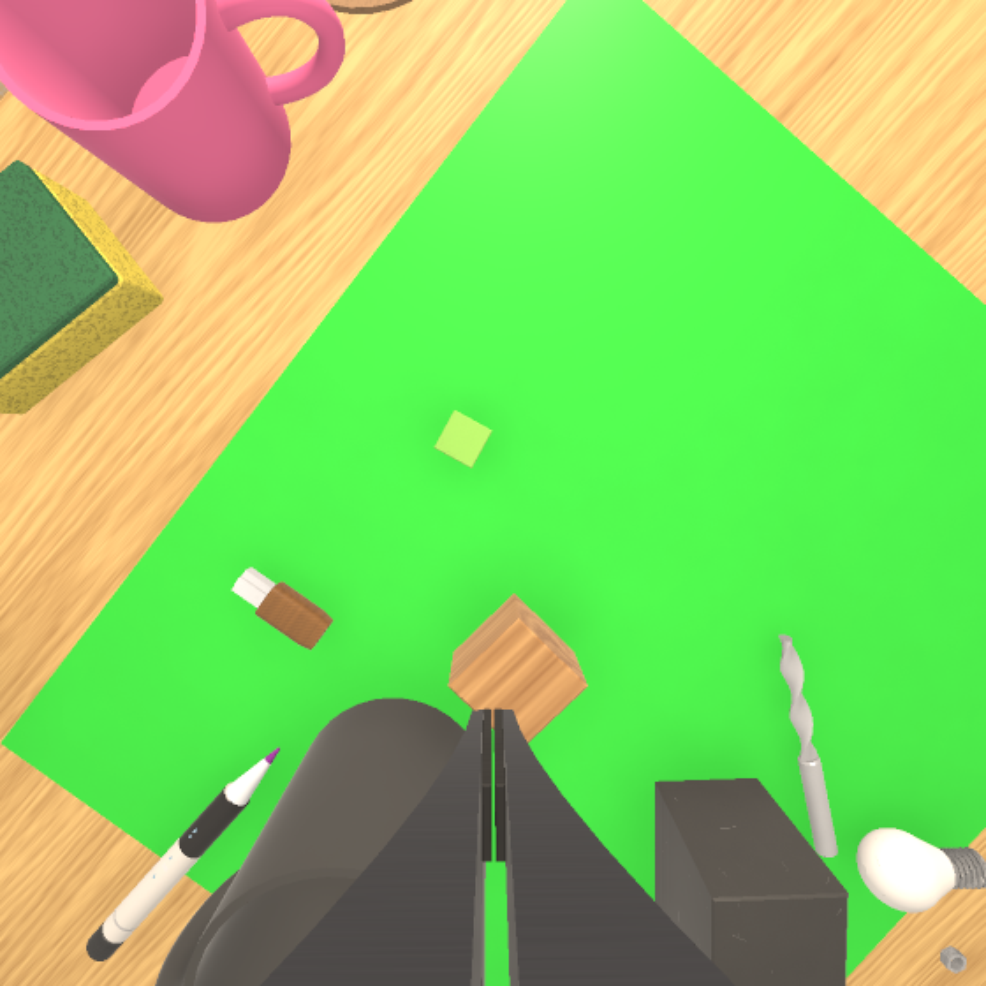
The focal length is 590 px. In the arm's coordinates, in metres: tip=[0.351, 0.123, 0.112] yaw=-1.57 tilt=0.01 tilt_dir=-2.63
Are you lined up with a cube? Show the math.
Cube: pixel (516, 668)
Spot straight below the gripper: (490, 603)
Gap right in the picture ~ 0.011 m
Gap up in the picture ~ -0.016 m
Picture right, in the arm's axes = (cos(yaw), sin(yaw)) = (cos(-1.57), sin(-1.57)) = (0.001, -1.000)
Picture up, in the arm's axes = (-sin(yaw), cos(yaw)) = (1.000, 0.001)
Move = gap right * picture right + gap up * picture up = 0.011 * (0.001, -1.000) + (-0.016) * (1.000, 0.001) = (-0.016, -0.011) m
New position = tip + move = (0.351, 0.123) + (-0.016, -0.011) = (0.335, 0.112) m
Distance to move = sqrt((-0.016)**2 + (-0.011)**2) = 0.019 m
Lined up (within 0.02 m)? 0.019 < 0.02, so yes
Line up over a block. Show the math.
Block: pixel (463, 439)
Spot straight below the gripper: (490, 603)
Gap right in the picture ~ -0.011 m
Gap up in the picture ~ 0.078 m
Picture right, in the arm's axes = (cos(yaw), sin(yaw)) = (cos(-1.57), sin(-1.57)) = (0.001, -1.000)
Picture up, in the arm's axes = (-sin(yaw), cos(yaw)) = (1.000, 0.001)
Move = gap right * picture right + gap up * picture up = -0.011 * (0.001, -1.000) + 0.078 * (1.000, 0.001) = (0.078, 0.011) m
New position = tip + move = (0.351, 0.123) + (0.078, 0.011) = (0.429, 0.134) m
Distance to move = sqrt(0.078**2 + 0.011**2) = 0.079 m
Already lined up (within 0.02 m)? 0.079 >= 0.02, so no
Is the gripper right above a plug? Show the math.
Plug: pixel (284, 608)
Spot straight below the gripper: (490, 603)
Gap right in the picture ~ -0.094 m
Gap up in the picture ~ 0.002 m
Picture right, in the arm's axes = (cos(yaw), sin(yaw)) = (cos(-1.57), sin(-1.57)) = (0.001, -1.000)
Picture up, in the arm's axes = (-sin(yaw), cos(yaw)) = (1.000, 0.001)
Move = gap right * picture right + gap up * picture up = -0.094 * (0.001, -1.000) + 0.002 * (1.000, 0.001) = (0.002, 0.094) m
New position = tip + move = (0.351, 0.123) + (0.002, 0.094) = (0.353, 0.217) m
Distance to move = sqrt(0.002**2 + 0.094**2) = 0.094 m
Lined up (within 0.02 m)? 0.094 >= 0.02, so no
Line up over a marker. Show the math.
Marker: pixel (176, 861)
Spot straight below the gripper: (490, 603)
Gap right in the picture ~ -0.149 m
Gap up in the picture ~ -0.120 m
Picture right, in the arm's axes = (cos(yaw), sin(yaw)) = (cos(-1.57), sin(-1.57)) = (0.001, -1.000)
Picture up, in the arm's axes = (-sin(yaw), cos(yaw)) = (1.000, 0.001)
Move = gap right * picture right + gap up * picture up = -0.149 * (0.001, -1.000) + (-0.120) * (1.000, 0.001) = (-0.120, 0.149) m
New position = tip + move = (0.351, 0.123) + (-0.120, 0.149) = (0.231, 0.272) m
Distance to move = sqrt((-0.120)**2 + 0.149**2) = 0.191 m
Already lined up (within 0.02 m)? 0.191 >= 0.02, so no
